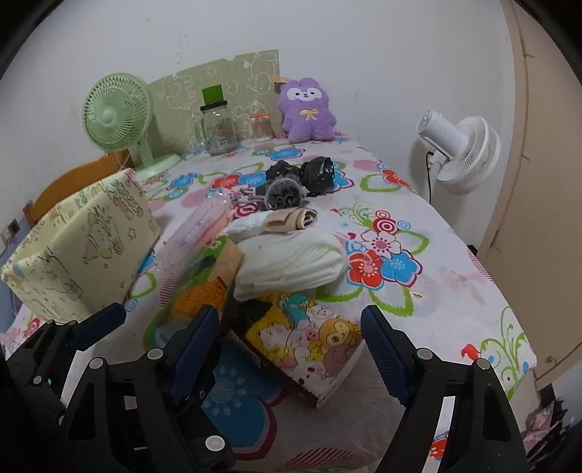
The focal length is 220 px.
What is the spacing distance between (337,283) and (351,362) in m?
0.076

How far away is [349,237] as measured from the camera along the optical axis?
0.213m

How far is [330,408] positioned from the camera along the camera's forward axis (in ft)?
0.328

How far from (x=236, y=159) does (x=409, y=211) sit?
38.1cm

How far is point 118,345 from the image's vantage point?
0.453 feet

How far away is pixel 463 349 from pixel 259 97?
721 mm

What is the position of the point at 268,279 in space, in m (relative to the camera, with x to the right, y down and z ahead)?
(-0.012, 0.018, 0.132)

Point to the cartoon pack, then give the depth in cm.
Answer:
(309,346), 10.8 cm

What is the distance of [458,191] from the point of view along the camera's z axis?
0.522 meters

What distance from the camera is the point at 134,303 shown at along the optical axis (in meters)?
0.174

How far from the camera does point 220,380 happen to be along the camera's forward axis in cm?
11.9

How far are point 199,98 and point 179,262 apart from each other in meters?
0.608

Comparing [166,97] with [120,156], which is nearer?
[166,97]

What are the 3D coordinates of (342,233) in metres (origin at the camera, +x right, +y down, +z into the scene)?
(0.053, -0.015, 0.218)

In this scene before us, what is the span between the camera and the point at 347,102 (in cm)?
57.6

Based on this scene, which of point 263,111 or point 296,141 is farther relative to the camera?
point 263,111

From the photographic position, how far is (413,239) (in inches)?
7.84

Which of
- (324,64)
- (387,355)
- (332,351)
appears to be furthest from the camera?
(324,64)
